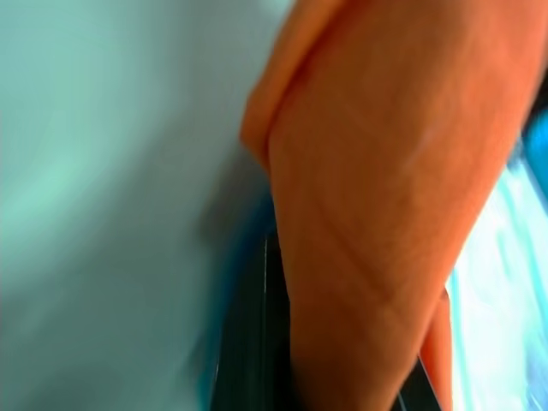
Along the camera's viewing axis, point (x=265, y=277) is 0.066m out.
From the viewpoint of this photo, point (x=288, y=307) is 0.061m away.
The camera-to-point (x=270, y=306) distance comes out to 0.061m.
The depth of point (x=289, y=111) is 0.065m.
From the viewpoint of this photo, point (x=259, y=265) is 0.069m away.
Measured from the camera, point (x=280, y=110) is 0.067m away.
